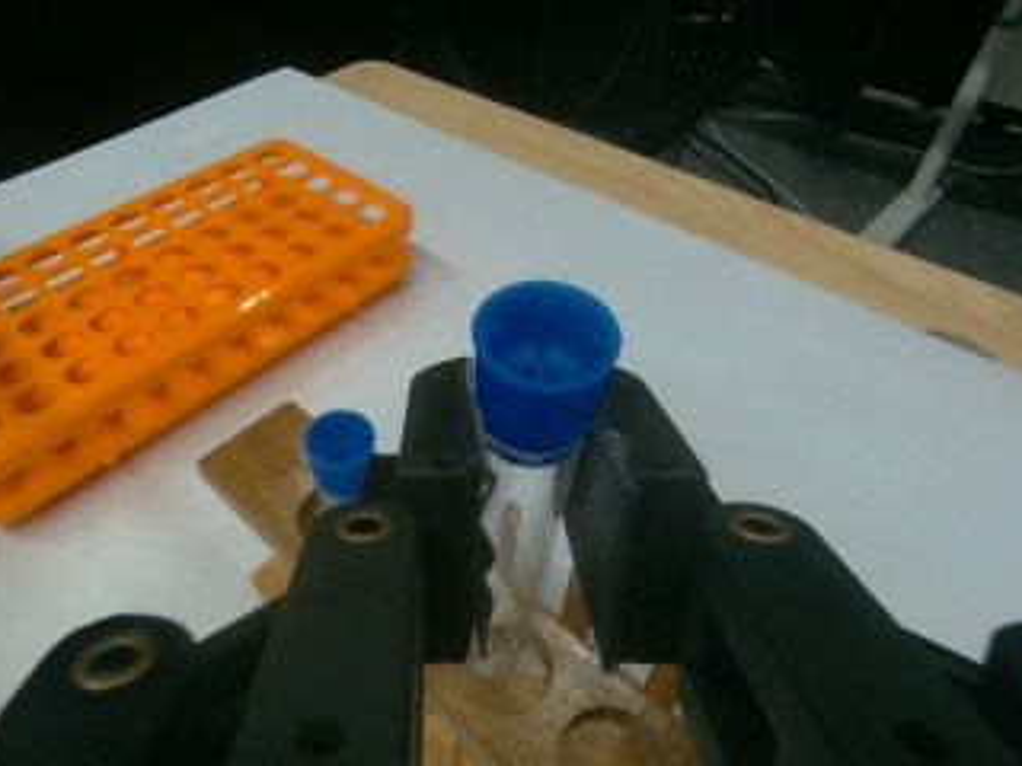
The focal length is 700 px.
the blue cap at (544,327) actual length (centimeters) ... 2
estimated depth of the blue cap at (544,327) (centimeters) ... 8
